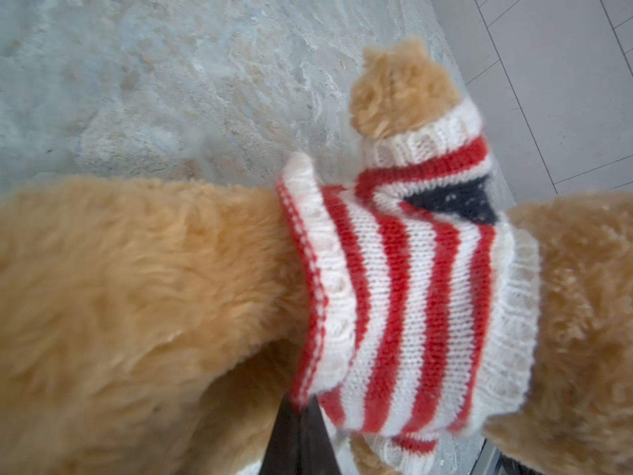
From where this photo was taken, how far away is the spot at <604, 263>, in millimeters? 93 millimeters
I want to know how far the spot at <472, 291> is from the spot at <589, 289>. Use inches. 1.4 inches
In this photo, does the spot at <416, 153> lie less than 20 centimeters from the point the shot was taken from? Yes
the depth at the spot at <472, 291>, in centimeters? 9.6 centimeters
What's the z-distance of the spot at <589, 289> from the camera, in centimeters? 9.3 centimeters
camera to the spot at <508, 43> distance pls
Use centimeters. 52.1 centimeters
